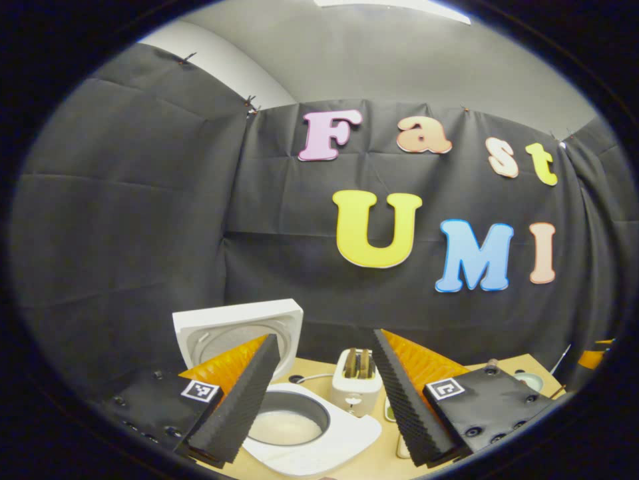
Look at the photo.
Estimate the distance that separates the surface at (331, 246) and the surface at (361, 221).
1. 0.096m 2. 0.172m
2. 0.172m
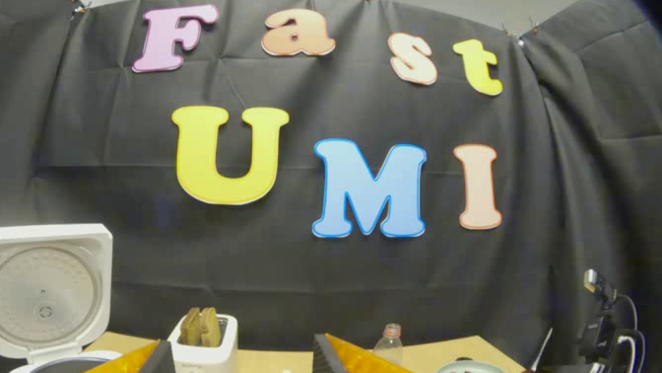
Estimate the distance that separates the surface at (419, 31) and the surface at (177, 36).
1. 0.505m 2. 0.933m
2. 0.933m
